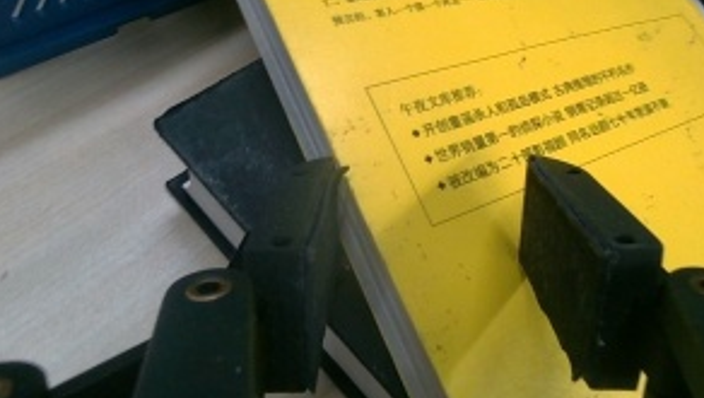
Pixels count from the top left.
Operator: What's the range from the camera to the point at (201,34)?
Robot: 17.4 cm
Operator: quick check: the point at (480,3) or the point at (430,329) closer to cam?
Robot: The point at (430,329)
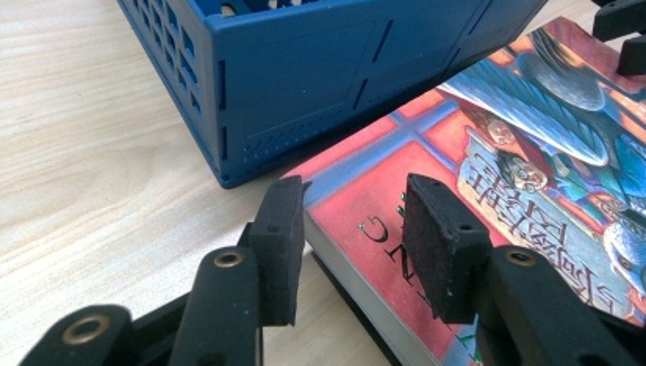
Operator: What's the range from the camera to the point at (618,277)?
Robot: 11.8 cm
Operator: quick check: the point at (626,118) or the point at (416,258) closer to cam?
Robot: The point at (416,258)
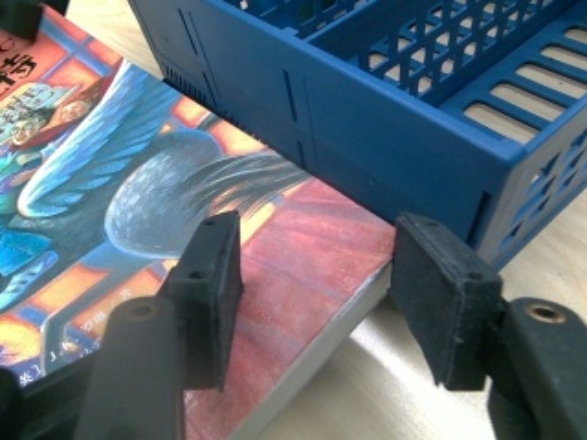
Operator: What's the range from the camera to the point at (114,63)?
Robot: 18.0 cm
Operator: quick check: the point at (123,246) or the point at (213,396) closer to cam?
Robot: The point at (213,396)
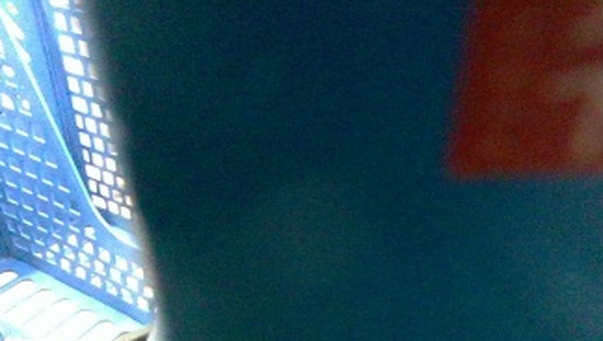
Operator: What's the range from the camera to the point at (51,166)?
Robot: 31.3 cm
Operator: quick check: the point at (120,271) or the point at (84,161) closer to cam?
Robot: The point at (120,271)
